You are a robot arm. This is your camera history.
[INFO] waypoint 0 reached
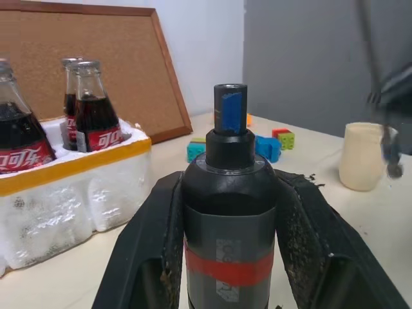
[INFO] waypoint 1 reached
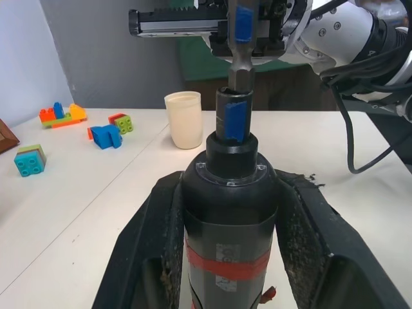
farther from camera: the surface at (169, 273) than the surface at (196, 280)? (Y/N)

N

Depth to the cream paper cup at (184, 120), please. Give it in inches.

~18.8 inches

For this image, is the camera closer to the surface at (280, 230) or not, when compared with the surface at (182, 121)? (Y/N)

Y

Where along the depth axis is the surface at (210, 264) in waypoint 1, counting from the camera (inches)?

~3.4 inches

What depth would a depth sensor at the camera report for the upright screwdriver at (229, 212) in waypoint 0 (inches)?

~3.0 inches

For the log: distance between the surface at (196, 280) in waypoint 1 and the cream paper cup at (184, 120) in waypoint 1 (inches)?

~15.7 inches

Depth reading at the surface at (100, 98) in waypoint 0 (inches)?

~12.0 inches

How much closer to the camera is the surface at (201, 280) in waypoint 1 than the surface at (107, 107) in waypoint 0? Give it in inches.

8.6 inches

